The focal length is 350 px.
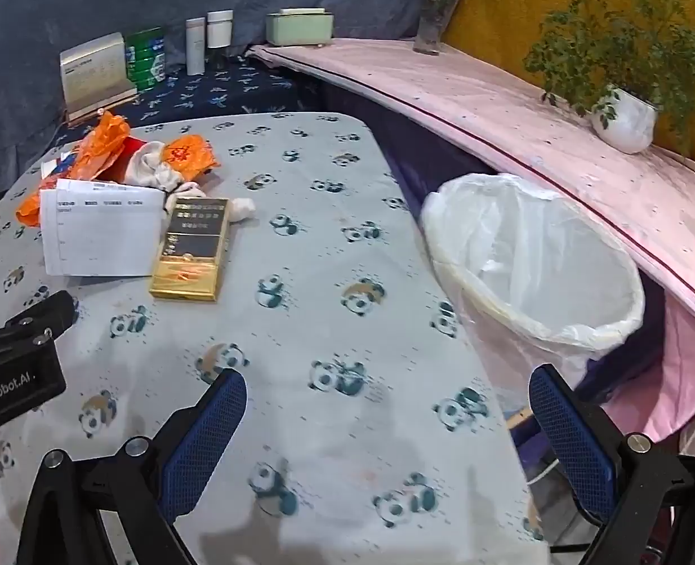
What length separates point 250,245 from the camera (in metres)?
0.297

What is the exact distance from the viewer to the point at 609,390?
504 mm

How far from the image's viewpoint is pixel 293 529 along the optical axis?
0.149 m

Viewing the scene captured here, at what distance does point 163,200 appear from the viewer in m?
0.250

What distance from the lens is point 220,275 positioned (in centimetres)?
27.1

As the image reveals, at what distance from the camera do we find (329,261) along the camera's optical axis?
28.8 centimetres

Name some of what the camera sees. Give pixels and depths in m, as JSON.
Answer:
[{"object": "flower vase", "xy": [433, 26], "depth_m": 0.946}, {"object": "pink-covered shelf", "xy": [500, 110], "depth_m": 0.572}, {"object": "white bag", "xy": [540, 268], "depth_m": 0.430}, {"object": "potted plant", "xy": [624, 121], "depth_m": 0.503}]

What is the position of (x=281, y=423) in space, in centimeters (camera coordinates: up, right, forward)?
(-8.3, -4.0, 19.3)

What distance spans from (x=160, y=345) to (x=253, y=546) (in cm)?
14.8

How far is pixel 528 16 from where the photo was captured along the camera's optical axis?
752mm

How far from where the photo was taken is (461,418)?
0.648ft

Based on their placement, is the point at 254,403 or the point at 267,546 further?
the point at 254,403

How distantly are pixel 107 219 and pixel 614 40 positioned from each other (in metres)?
0.914

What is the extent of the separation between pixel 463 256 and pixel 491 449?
11.82 inches

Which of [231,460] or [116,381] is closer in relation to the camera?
[231,460]

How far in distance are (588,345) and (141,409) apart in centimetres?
32.3

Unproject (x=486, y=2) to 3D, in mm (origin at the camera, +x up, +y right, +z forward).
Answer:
(971, 443, 843)

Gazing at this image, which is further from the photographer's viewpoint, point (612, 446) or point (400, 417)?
point (400, 417)
